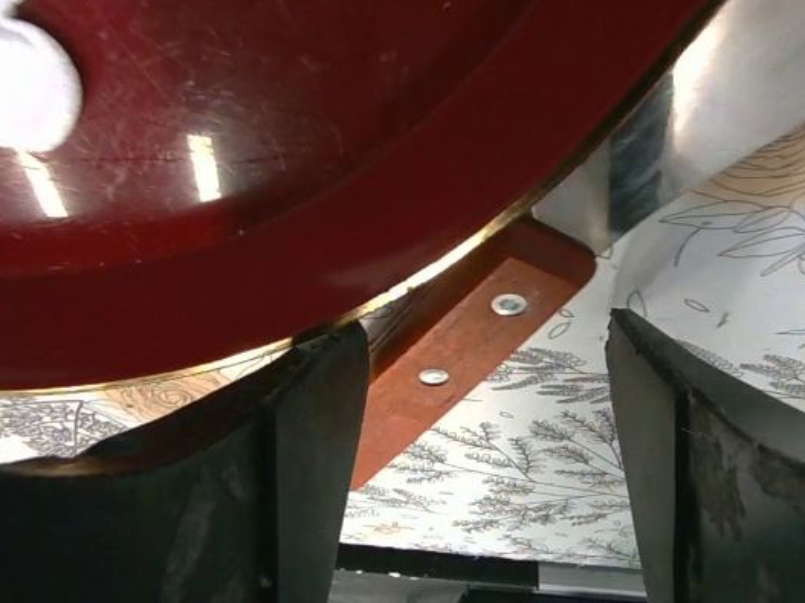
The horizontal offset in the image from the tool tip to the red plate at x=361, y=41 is 1.9 cm left.
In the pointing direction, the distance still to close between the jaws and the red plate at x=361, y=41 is 0.6 cm.
